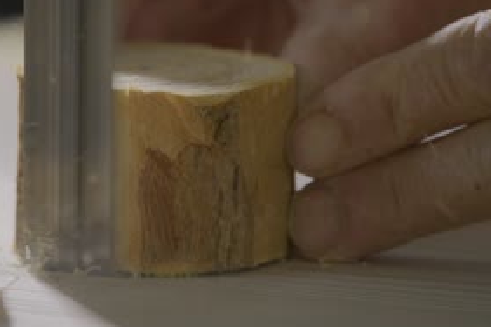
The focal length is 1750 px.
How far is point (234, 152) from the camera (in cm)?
38.4
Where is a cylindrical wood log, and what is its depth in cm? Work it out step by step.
Pixel: (197, 159)
Opposite edges: (173, 273), (221, 51)
Apparent size = sqrt((221 - 173)**2 + (273 - 51)**2) = 227 px
Physical size ~ 5.0 cm
Distance = focal length * physical size / apparent size = 1750 * 5.0 / 227 = 38.5 cm
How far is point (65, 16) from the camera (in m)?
0.377
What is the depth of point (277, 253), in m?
0.400
